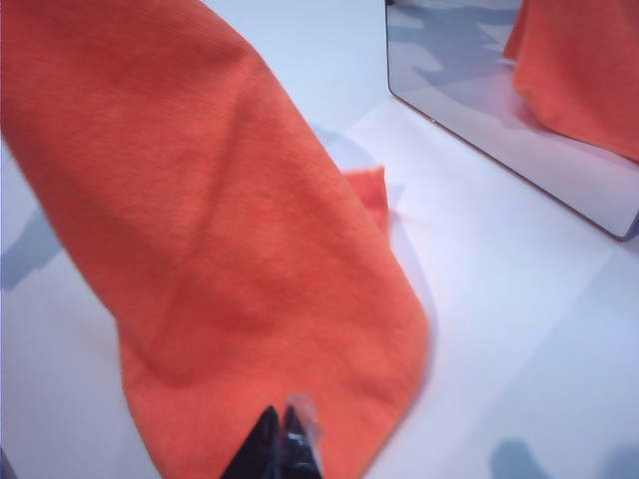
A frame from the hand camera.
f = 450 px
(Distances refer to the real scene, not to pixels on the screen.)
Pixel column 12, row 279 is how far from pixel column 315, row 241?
33.6 cm.
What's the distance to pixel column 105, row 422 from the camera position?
31.2 cm.
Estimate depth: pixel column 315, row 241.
26.8 cm.
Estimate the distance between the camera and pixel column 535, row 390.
22.0 cm.
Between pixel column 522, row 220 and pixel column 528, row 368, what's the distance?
8.5 cm.
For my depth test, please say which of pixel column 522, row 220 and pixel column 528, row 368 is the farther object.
Pixel column 522, row 220.
